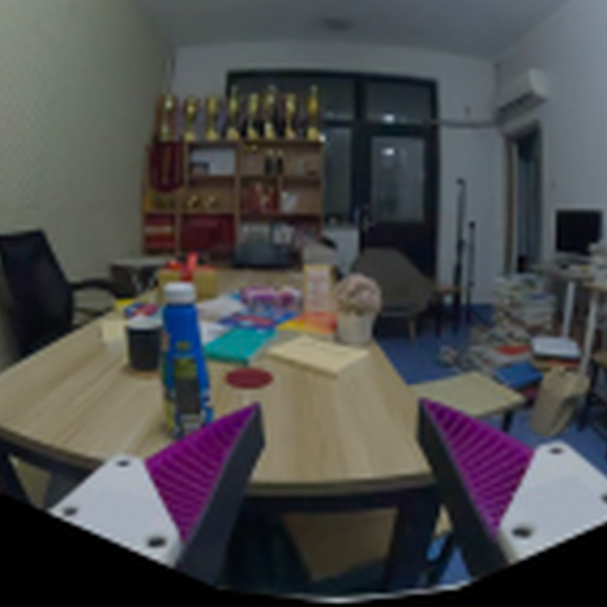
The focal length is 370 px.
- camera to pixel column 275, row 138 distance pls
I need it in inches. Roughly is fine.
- 132 inches
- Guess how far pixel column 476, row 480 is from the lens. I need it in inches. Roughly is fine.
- 4 inches
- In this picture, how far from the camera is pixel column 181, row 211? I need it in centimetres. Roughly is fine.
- 354 centimetres
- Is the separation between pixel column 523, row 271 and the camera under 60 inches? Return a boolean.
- false
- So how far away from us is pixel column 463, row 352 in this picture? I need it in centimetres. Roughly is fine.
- 295 centimetres
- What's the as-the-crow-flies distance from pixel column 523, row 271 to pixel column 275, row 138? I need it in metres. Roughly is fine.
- 3.10 metres
